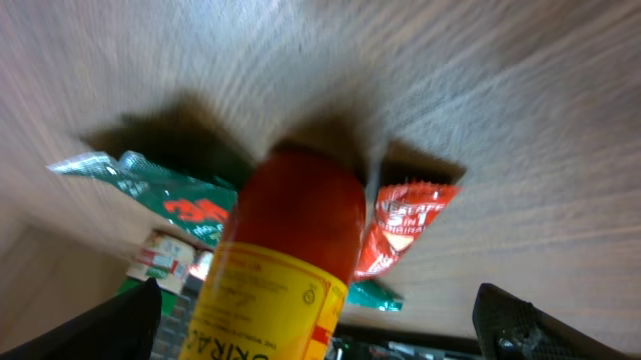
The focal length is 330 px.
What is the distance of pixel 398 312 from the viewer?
0.39m

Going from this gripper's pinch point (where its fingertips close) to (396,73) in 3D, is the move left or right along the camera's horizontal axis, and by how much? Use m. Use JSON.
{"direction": "right", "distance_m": 0.024}

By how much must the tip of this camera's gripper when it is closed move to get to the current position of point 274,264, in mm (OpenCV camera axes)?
(-15, -5, 20)

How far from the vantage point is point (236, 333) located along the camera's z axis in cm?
10.8

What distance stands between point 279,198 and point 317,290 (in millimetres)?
37

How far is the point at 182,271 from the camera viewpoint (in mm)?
393

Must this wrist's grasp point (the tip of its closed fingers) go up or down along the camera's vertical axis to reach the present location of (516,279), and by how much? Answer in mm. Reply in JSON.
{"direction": "down", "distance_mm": 29}

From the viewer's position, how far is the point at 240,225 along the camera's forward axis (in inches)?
4.96

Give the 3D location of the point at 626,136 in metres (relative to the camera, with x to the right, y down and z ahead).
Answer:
(0.089, -0.012, 0.093)

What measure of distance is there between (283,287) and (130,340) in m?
0.05

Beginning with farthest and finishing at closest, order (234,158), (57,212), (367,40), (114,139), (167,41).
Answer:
(57,212), (114,139), (234,158), (167,41), (367,40)

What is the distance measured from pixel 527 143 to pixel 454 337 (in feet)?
1.31

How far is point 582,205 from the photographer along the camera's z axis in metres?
0.12

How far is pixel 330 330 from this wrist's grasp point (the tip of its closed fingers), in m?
0.04

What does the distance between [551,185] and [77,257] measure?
1121 millimetres

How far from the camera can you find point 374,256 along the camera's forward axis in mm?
204

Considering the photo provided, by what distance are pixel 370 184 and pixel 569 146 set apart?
3.08 inches

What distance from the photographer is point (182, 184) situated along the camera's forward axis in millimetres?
188

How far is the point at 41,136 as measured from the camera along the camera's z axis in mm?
237

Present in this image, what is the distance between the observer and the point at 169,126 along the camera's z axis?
6.59 inches

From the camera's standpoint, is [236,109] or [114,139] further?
[114,139]

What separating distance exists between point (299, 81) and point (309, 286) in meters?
0.07

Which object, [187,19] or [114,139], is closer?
[187,19]

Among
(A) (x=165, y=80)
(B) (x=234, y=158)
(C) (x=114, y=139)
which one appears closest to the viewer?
(A) (x=165, y=80)

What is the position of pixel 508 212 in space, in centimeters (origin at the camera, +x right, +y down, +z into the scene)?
(8.5, 1.5, 14.4)

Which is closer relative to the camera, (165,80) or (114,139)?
(165,80)

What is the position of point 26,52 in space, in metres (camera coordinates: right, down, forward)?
(-0.134, -0.058, 0.149)
